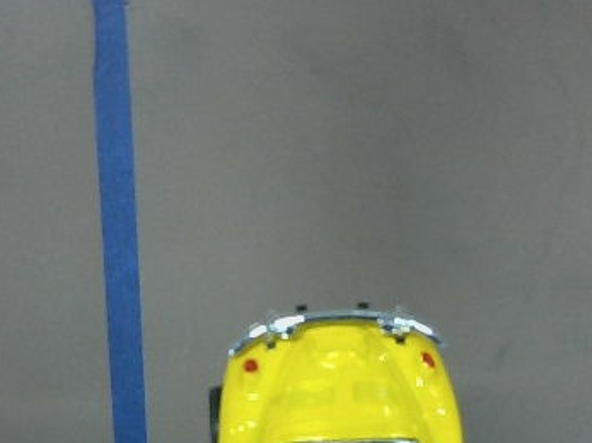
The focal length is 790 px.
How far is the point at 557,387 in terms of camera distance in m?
0.247

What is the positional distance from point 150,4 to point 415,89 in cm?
7.7

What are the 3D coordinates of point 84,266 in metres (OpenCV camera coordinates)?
(-0.061, 0.013, 0.229)

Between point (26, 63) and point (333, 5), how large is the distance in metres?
0.086

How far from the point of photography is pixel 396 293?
23.8 cm

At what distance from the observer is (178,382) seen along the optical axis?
0.777 ft

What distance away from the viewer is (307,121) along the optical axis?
0.227 metres

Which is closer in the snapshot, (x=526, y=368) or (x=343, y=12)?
(x=343, y=12)

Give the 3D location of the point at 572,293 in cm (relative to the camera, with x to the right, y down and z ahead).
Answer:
(8.4, 2.2, 24.2)

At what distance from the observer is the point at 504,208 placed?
236mm

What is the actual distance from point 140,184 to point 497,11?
111mm

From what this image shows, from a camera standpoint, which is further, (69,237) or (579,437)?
(579,437)

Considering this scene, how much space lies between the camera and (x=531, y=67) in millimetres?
230

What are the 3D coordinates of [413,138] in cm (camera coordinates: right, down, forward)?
(3.4, -2.4, 23.0)

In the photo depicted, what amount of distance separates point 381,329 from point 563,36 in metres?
0.124

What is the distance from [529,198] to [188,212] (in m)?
0.100

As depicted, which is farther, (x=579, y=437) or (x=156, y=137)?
(x=579, y=437)

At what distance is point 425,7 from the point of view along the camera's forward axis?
0.737 ft

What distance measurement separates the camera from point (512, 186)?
23.5 cm

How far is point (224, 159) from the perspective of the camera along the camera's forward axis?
0.227 metres

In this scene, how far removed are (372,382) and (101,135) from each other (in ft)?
0.395
